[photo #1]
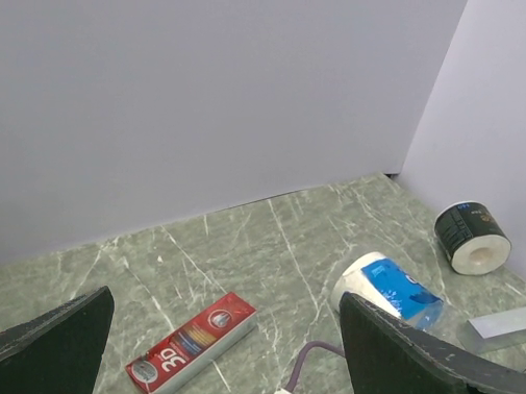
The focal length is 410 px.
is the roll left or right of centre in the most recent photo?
right

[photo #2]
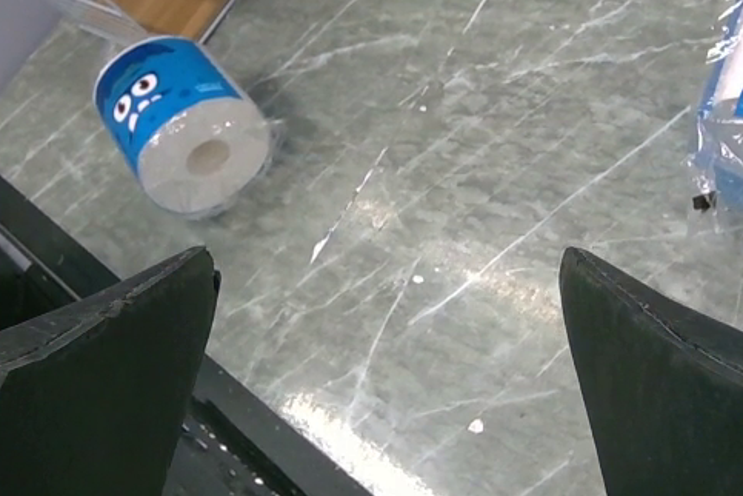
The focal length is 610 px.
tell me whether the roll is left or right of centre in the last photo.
left

